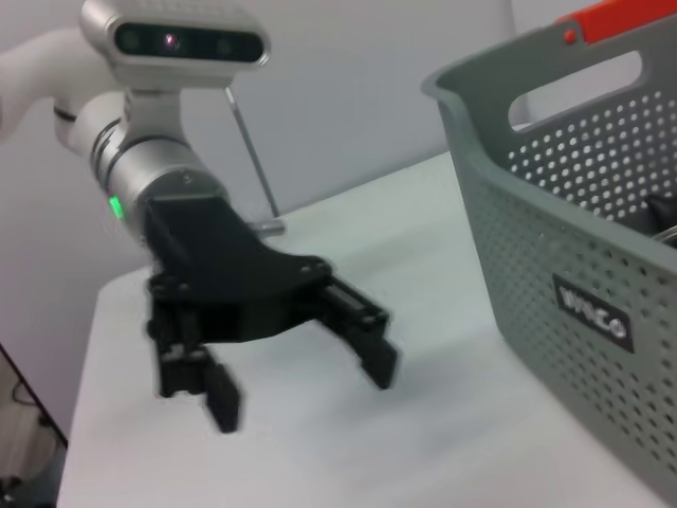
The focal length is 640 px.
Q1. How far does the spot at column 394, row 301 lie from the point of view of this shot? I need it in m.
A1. About 0.546 m

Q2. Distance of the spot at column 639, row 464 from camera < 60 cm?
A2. Yes

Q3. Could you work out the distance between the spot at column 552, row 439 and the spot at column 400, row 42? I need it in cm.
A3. About 54.3 cm

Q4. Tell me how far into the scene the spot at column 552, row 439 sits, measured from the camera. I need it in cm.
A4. About 37.0 cm

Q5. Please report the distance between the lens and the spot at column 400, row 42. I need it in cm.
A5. About 77.2 cm

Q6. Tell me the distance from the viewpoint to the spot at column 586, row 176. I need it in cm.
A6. About 47.4 cm

